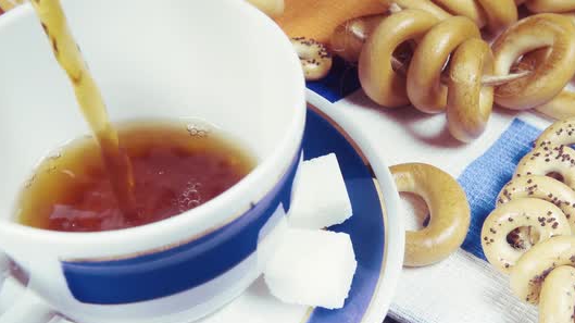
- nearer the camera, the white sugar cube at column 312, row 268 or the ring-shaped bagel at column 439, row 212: the white sugar cube
